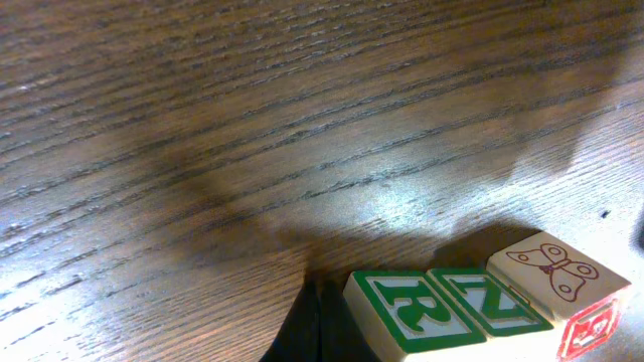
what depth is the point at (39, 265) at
Approx. 2.6 inches.
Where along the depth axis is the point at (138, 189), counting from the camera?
Approx. 2.7 inches.
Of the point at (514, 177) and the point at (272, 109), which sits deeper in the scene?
The point at (514, 177).
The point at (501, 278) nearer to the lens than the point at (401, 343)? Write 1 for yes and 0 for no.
0
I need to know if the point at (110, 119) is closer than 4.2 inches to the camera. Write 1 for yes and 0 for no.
1
